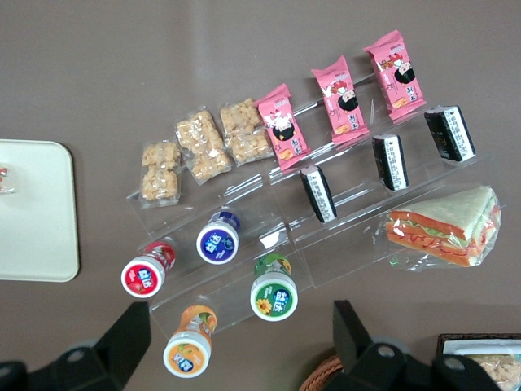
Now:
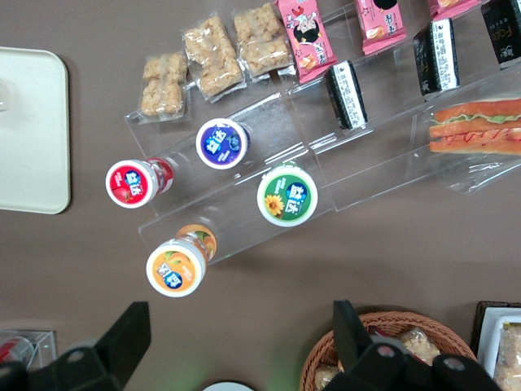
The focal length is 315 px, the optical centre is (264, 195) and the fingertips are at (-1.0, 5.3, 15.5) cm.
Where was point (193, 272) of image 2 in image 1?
[201, 358]
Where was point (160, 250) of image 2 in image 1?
[174, 343]
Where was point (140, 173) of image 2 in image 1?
[150, 270]
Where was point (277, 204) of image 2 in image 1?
[266, 306]
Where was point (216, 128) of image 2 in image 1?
[212, 233]
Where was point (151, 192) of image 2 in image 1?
[160, 284]
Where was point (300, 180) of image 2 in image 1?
[283, 287]
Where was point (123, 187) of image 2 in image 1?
[136, 282]
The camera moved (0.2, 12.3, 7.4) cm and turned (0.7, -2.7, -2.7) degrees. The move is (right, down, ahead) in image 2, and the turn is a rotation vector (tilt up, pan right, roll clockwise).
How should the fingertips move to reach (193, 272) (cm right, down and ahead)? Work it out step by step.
In image 1: (201, 358)
Lens distortion: small
Corrected for the turn = (201, 358) rotated by (-0.7, 2.7, 2.7) degrees = (208, 359)
Disparity in y = 359 - 272 = 87 px
Pixels from centre = 359 - 195 = 164 px
Depth = (focal length · move down - pixels from centre · move ahead) / disparity = (315 · 12.3 - 164 · 7.4) / 87 = (3874.5 - 1213.6) / 87 = 2660.9 / 87 = 30.6 cm
Right of the camera = (x - centre x) · depth / focal length = (193 - 264) · 30.6 / 315 = -6.9 cm
Down from the camera = (y - centre y) · depth / focal length = (272 - 195) · 30.6 / 315 = 7.5 cm
From the fingertips = (right, down, depth) - fingertips = (-6.9, 7.5, 30.6) - (-1.0, 5.3, 15.5) = (-5.9, 2.2, 15.1) cm
Between the fingers? no
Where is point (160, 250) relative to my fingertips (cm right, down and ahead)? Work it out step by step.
In image 1: (174, 343)
Lens distortion: small
Corrected for the turn = (174, 343) rotated by (-0.7, 2.7, 2.7) degrees = (183, 342)
Disparity in y = 342 - 250 = 92 px
Pixels from centre = 342 - 195 = 147 px
Depth = (focal length · move down - pixels from centre · move ahead) / disparity = (315 · 12.3 - 147 · 7.4) / 92 = (3874.5 - 1087.8) / 92 = 2786.7 / 92 = 30.3 cm
Right of the camera = (x - centre x) · depth / focal length = (160 - 264) · 30.3 / 315 = -10.0 cm
Down from the camera = (y - centre y) · depth / focal length = (250 - 195) · 30.3 / 315 = 5.3 cm
From the fingertips = (right, down, depth) - fingertips = (-10.0, 5.3, 30.3) - (-1.0, 5.3, 15.5) = (-9.0, 0.0, 14.8) cm
Between the fingers? no
